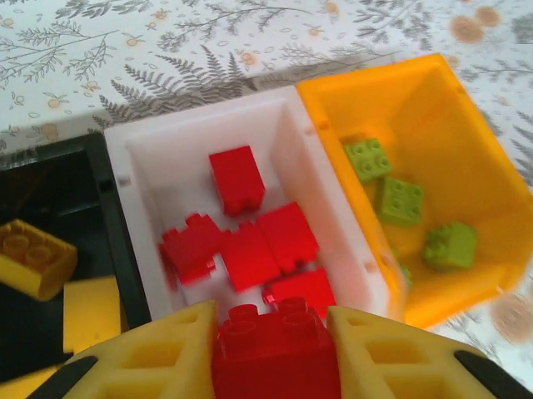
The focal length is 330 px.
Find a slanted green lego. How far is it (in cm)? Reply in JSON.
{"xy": [367, 157], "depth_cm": 26.5}
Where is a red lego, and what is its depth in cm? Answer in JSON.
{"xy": [236, 172], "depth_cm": 23.3}
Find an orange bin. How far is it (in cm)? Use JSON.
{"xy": [411, 104], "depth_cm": 26.8}
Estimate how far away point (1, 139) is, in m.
0.253
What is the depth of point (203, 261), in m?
0.198
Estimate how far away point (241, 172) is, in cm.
23.4
